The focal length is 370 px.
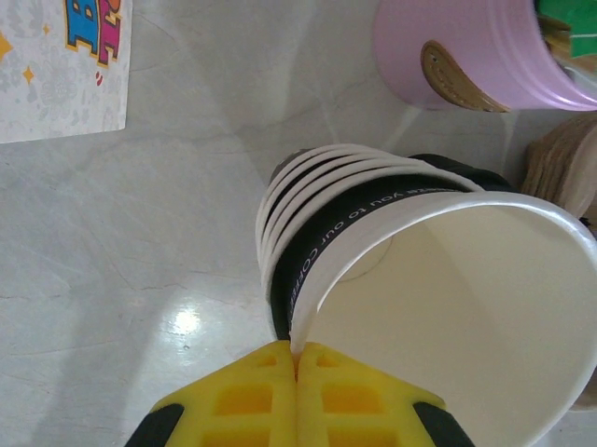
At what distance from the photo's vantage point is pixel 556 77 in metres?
0.130

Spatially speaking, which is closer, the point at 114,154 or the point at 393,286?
the point at 393,286

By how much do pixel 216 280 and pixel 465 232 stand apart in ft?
0.708

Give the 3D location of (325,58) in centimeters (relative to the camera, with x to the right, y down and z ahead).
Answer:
(2.3, -12.0, 26.2)

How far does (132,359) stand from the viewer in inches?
12.40

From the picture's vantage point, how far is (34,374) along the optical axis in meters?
0.309

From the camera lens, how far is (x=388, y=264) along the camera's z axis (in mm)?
174

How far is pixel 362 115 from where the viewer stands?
0.908 feet

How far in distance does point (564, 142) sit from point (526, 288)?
17.6 centimetres

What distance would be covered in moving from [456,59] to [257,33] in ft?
0.461

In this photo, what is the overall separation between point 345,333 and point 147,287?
0.204 metres

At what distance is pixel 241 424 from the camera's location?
0.058 metres

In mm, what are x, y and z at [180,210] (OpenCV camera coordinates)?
(-87, -11, 282)

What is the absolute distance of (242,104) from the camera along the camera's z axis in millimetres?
265

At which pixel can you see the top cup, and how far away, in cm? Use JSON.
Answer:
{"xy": [448, 308], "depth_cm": 14.1}

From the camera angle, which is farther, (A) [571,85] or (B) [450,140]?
(B) [450,140]

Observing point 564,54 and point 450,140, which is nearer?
point 564,54

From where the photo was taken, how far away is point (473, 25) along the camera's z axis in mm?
149
